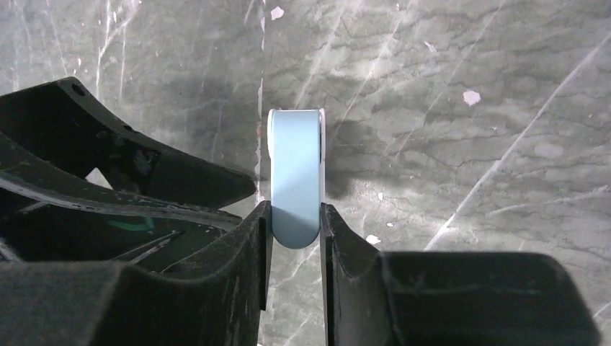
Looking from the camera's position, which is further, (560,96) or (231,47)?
(231,47)

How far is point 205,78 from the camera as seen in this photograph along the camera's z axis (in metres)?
0.212

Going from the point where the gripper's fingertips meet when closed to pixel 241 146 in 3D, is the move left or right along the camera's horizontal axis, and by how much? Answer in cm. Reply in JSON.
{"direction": "left", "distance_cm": 4.2}

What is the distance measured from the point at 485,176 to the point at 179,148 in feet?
0.688

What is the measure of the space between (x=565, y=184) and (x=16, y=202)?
0.225 m

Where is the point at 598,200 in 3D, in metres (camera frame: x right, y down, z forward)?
(0.123, 0.012, 0.133)

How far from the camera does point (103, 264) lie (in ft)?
0.110

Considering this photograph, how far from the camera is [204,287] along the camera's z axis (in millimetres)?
51

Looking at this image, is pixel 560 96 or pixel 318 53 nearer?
pixel 560 96

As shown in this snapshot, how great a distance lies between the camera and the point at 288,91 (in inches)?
7.32

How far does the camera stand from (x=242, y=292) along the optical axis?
7.8 centimetres

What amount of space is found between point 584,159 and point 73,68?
14.52 inches

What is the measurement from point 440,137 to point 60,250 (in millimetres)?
179

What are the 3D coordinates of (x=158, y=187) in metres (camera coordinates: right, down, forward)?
(-0.089, 0.009, 0.181)

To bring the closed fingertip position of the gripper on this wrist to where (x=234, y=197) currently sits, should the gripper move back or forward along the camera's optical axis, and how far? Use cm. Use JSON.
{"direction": "forward", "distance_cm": 5.0}

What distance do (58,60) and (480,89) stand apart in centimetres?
34.6

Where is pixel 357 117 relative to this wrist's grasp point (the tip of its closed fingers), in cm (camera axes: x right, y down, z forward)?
(3.1, -4.8, 2.2)

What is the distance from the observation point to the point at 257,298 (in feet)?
0.328

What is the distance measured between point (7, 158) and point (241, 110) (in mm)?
119

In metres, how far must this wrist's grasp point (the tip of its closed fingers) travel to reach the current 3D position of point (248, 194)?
0.063

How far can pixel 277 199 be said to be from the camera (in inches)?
5.41

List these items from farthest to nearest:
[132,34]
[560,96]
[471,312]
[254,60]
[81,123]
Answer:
[132,34], [254,60], [81,123], [560,96], [471,312]

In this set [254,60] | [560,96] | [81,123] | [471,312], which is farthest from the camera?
[254,60]

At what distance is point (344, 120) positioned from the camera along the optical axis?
175 mm

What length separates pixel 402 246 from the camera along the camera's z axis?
0.181m

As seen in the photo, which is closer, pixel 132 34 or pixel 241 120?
pixel 241 120

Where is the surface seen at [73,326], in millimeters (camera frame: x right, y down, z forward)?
(-23, 15, 30)
